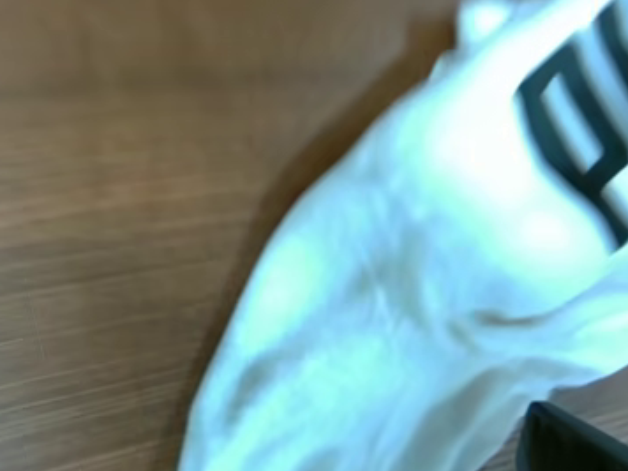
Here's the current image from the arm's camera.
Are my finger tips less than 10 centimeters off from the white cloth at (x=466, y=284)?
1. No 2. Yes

1

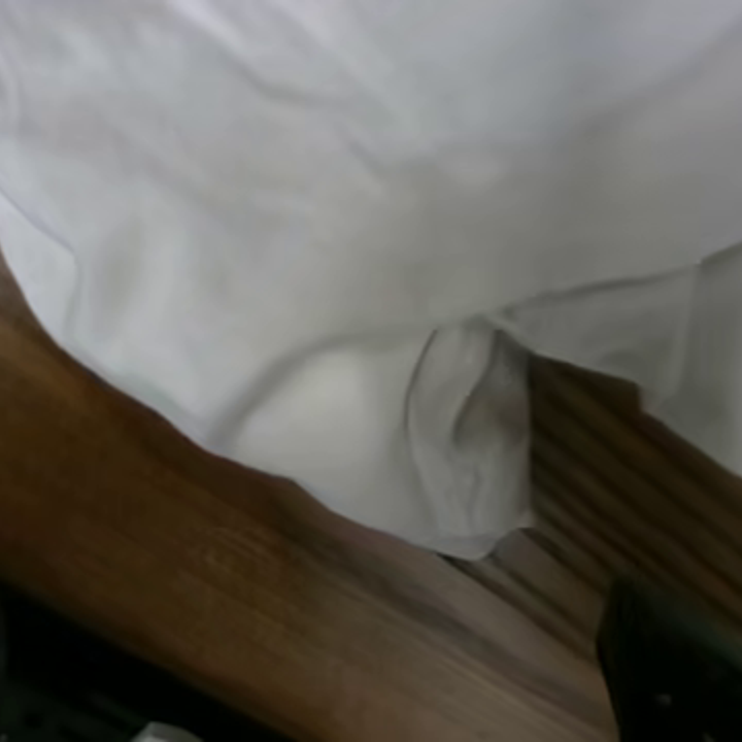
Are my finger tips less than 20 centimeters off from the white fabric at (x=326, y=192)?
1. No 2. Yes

2

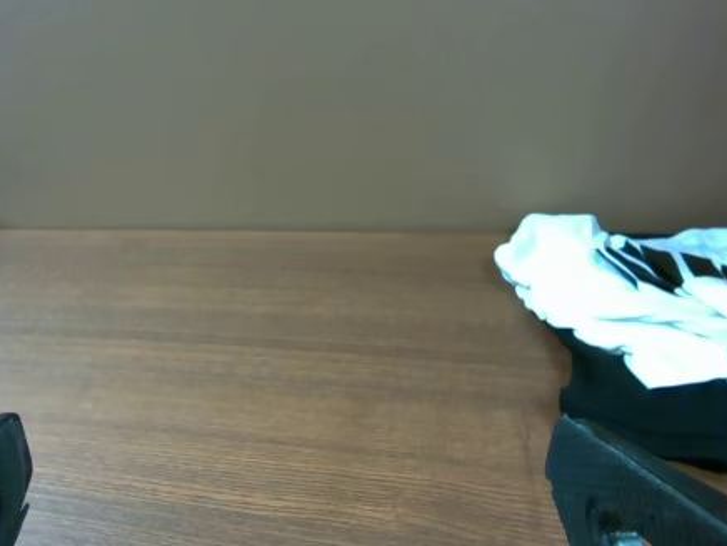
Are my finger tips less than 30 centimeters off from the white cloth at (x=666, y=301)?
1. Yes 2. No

2

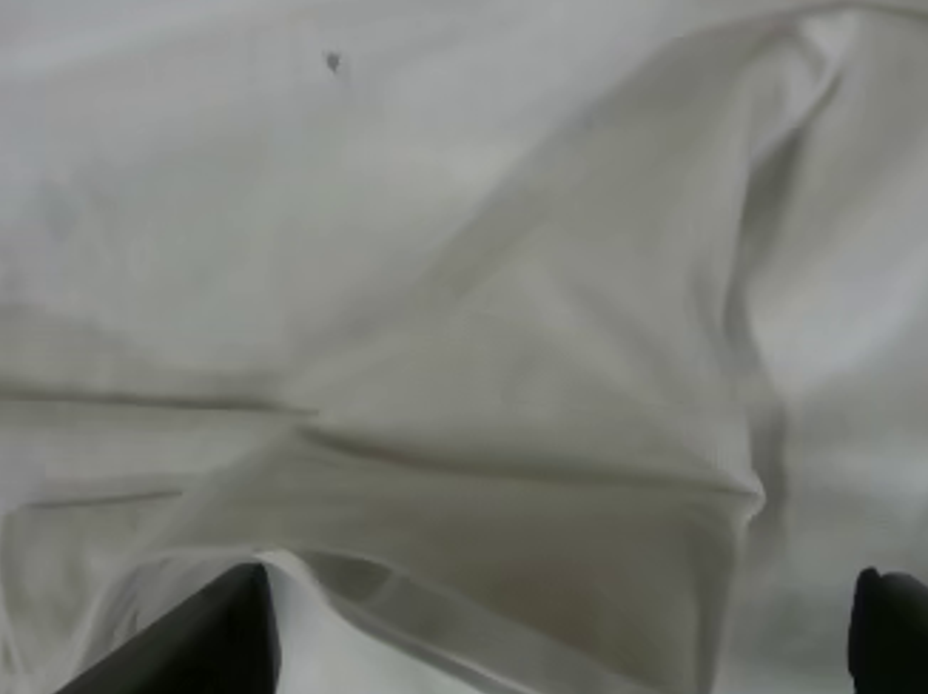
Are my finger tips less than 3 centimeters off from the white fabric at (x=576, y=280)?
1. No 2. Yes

1

